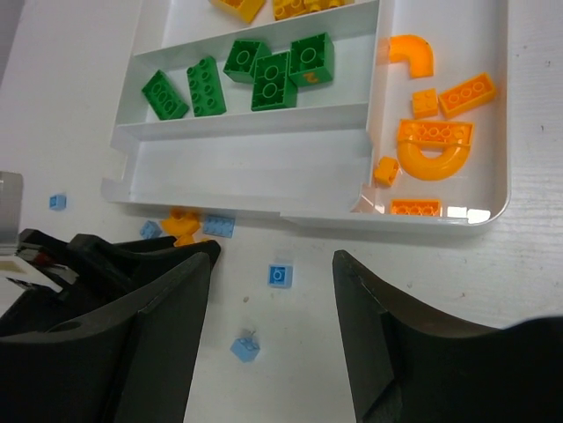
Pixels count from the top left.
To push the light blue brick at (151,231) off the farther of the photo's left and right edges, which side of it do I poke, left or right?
Left.

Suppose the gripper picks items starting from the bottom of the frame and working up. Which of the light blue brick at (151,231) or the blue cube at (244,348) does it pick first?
The blue cube.

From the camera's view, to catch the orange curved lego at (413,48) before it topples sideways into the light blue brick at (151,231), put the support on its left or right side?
Left.

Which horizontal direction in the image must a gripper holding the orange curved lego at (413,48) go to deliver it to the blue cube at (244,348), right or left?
Left.

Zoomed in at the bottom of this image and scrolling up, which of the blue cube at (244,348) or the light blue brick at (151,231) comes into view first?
The blue cube.

